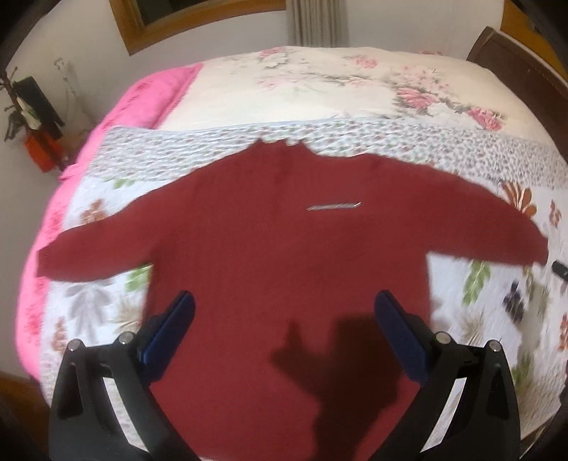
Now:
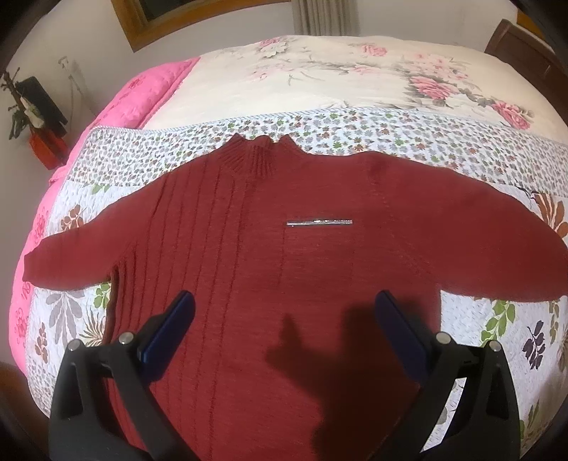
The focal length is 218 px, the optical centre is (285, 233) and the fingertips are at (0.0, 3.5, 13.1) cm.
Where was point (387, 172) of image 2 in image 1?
[382, 169]
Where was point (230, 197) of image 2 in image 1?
[259, 189]
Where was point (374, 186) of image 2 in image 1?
[372, 179]
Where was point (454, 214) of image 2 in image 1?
[433, 199]
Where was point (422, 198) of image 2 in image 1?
[408, 187]
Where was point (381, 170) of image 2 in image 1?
[378, 168]
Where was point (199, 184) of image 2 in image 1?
[229, 179]
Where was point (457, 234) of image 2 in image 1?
[435, 213]
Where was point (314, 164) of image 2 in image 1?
[324, 163]
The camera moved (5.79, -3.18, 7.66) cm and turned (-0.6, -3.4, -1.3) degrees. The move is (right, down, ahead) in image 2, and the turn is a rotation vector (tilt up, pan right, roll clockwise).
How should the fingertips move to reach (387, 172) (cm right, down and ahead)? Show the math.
In image 1: (382, 169)
Lens distortion: too large to triangulate
Depth by eye ≈ 26.3 cm
Right of the camera ≈ 13.9 cm
Down from the camera ≈ -8.3 cm
Offset = (right, down, depth) − fingertips = (13.9, -8.3, 26.3) − (0.0, 3.5, 13.1) = (13.9, -11.8, 13.2) cm
Between the fingers? no
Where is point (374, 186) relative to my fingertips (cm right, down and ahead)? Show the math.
In image 1: (372, 179)
Lens distortion: too large to triangulate
Depth by eye ≈ 26.3 cm
Right of the camera ≈ 11.6 cm
Down from the camera ≈ -6.2 cm
Offset = (right, down, depth) − fingertips = (11.6, -6.2, 26.3) − (0.0, 3.5, 13.1) = (11.6, -9.7, 13.2) cm
Between the fingers? no
